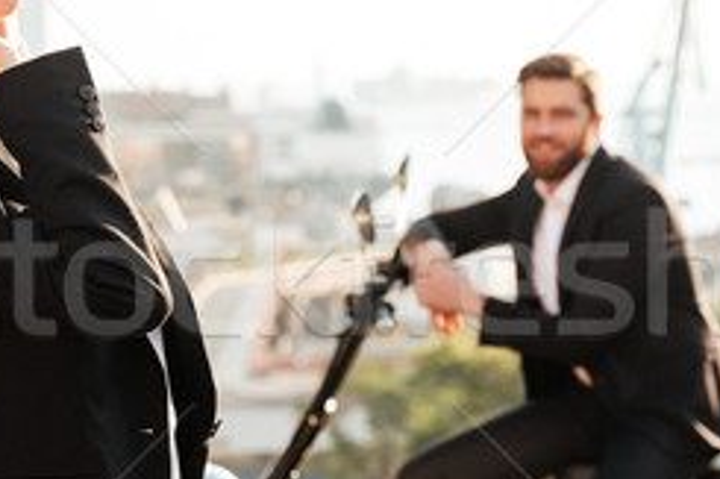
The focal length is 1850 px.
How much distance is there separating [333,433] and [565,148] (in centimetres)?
4458

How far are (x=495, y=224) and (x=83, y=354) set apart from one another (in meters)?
2.06

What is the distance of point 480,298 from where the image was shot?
3.19m

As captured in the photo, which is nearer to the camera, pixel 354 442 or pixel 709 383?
pixel 709 383

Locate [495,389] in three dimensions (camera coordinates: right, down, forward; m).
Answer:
(3.22, 3.57, 43.95)

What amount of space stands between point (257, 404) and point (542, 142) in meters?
58.3

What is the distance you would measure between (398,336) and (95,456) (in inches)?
62.6

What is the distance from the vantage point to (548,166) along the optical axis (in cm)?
335

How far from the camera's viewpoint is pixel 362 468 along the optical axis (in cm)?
4301

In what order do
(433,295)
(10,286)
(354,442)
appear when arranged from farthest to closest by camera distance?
(354,442), (433,295), (10,286)

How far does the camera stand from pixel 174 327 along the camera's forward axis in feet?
5.24

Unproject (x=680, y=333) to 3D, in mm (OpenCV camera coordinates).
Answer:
(569, 167, 3291)

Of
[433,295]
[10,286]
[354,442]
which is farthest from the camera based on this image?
[354,442]

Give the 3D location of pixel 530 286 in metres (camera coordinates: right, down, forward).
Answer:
(0.31, 0.09, 3.40)

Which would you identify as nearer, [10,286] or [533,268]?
[10,286]

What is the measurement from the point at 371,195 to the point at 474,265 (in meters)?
0.65

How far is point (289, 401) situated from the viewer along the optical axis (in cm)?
5878

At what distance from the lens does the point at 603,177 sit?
330cm

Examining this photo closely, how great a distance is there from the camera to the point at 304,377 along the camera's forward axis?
6233 centimetres

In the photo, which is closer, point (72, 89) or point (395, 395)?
point (72, 89)

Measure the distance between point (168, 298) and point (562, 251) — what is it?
1.89m

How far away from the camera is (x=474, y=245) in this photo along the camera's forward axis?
3.49 metres

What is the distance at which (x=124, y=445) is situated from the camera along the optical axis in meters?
1.54
